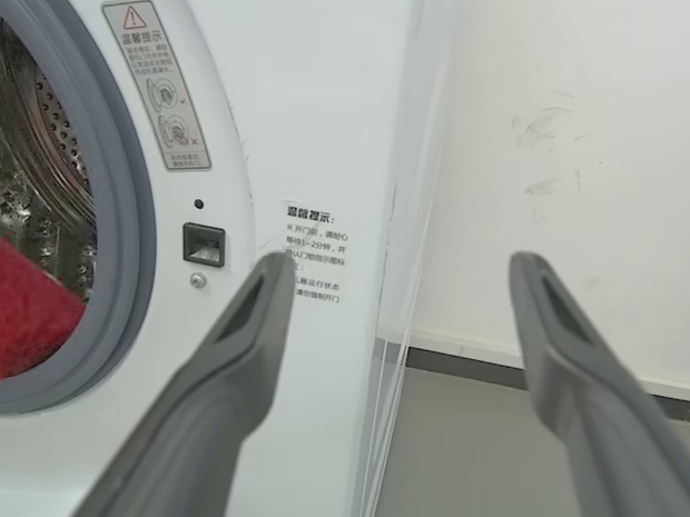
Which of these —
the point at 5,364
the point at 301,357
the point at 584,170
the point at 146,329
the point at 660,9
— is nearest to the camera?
the point at 301,357

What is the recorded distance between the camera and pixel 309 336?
287 mm

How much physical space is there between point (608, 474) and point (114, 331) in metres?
0.324

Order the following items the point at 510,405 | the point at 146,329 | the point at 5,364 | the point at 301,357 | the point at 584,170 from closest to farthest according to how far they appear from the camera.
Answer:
1. the point at 301,357
2. the point at 146,329
3. the point at 5,364
4. the point at 584,170
5. the point at 510,405

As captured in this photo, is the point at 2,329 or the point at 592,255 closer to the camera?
the point at 2,329

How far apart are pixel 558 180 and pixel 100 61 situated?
28.10 inches

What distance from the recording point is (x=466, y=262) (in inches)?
36.27

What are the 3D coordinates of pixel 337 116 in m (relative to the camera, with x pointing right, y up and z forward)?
(-0.003, 0.061, 0.235)

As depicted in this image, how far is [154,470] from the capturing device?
70mm

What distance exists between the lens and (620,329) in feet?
2.908

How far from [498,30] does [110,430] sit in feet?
2.295

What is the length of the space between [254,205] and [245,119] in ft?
0.132

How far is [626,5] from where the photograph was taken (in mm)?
707

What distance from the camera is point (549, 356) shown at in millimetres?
84

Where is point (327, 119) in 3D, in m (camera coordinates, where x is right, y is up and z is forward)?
(-0.007, 0.060, 0.237)

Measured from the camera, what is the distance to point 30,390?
0.384m

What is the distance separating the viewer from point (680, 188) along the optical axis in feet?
2.557

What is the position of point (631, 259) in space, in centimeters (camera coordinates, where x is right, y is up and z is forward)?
(45.8, -0.2, 84.0)

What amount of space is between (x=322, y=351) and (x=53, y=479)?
0.868ft

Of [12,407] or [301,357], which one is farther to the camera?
[12,407]

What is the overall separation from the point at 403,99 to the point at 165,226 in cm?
15.2

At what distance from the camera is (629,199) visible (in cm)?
80.7
